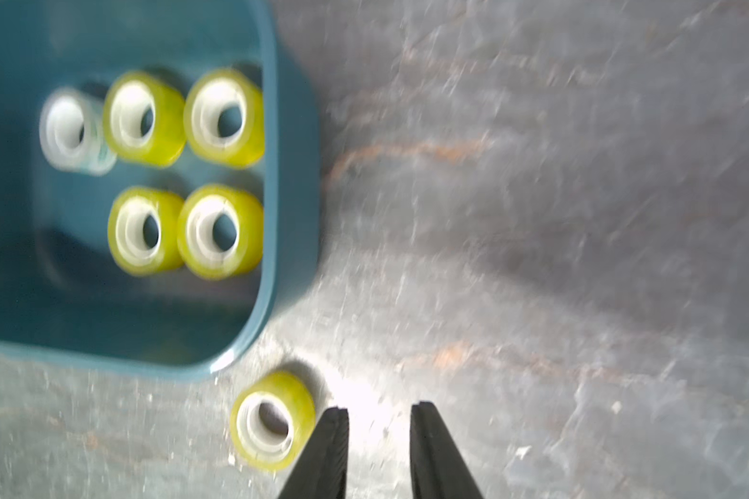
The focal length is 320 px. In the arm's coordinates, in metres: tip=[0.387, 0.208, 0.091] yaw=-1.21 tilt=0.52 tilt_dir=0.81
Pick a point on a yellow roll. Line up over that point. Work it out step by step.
Yellow roll: at (142, 203)
Where the gripper would land: (417, 352)
Error right in the image: about -0.168 m
Error up in the image: about 0.077 m
Image right, in the arm's axes = (cos(yaw), sin(yaw)) = (cos(-1.21), sin(-1.21)) = (0.353, -0.936)
Image up, in the arm's axes = (-sin(yaw), cos(yaw)) = (0.936, 0.353)
Move = error right * image right + error up * image up = -0.168 * (0.353, -0.936) + 0.077 * (0.936, 0.353) = (0.013, 0.184) m
New position = tip + move = (0.387, 0.208) + (0.013, 0.184) = (0.400, 0.392) m
Distance to move = sqrt(0.013^2 + 0.184^2) = 0.184 m
Lined up already (within 0.02 m)? 0.184 >= 0.02, so no
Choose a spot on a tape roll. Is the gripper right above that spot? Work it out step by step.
Tape roll: at (145, 140)
Where the gripper would land: (417, 352)
Error right in the image: about -0.164 m
Error up in the image: about 0.113 m
Image right, in the arm's axes = (cos(yaw), sin(yaw)) = (cos(-1.21), sin(-1.21)) = (0.353, -0.936)
Image up, in the arm's axes = (-sin(yaw), cos(yaw)) = (0.936, 0.353)
Move = error right * image right + error up * image up = -0.164 * (0.353, -0.936) + 0.113 * (0.936, 0.353) = (0.048, 0.193) m
New position = tip + move = (0.387, 0.208) + (0.048, 0.193) = (0.435, 0.401) m
Distance to move = sqrt(0.048^2 + 0.193^2) = 0.199 m
Lined up (within 0.02 m)? 0.199 >= 0.02, so no
